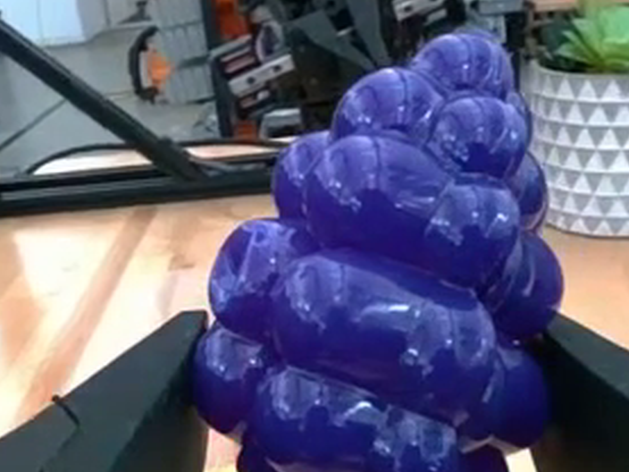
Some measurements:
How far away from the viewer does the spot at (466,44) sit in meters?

0.102 m

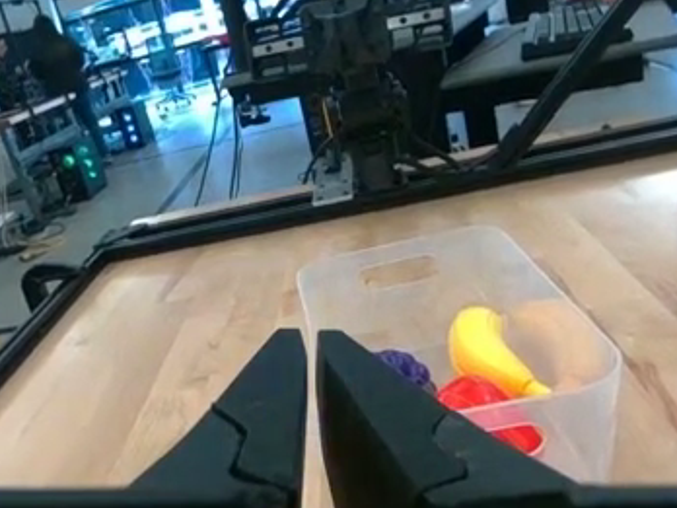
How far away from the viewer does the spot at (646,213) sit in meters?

0.590 m

